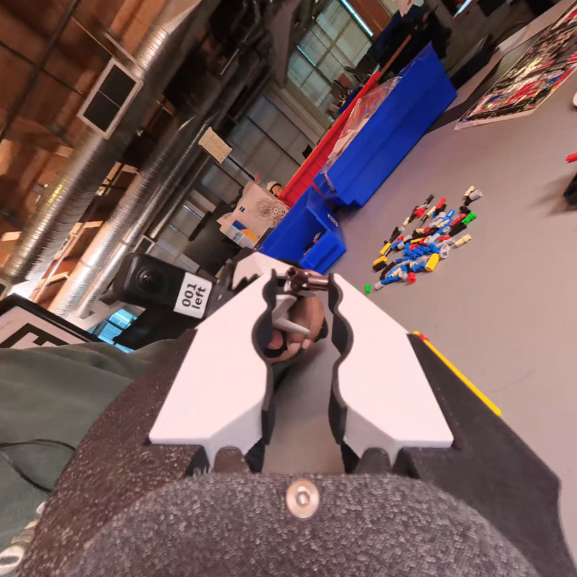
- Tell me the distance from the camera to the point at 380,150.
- Seen from the camera, the point at 380,150 lies at a depth of 0.5 m.
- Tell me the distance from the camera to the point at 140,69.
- Seen from the camera, the point at 140,69 lies at a depth of 3.1 m.
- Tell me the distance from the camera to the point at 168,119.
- Seen from the camera, the point at 168,119 lies at a depth of 5.2 m.
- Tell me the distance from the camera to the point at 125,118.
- Seen from the camera, the point at 125,118 lies at a depth of 3.3 m.
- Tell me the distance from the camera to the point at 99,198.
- Seen from the camera, the point at 99,198 lies at a depth of 4.8 m.
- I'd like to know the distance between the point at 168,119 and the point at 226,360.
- The vector from the point at 168,119 to the point at 226,360 has a length of 6.3 m.
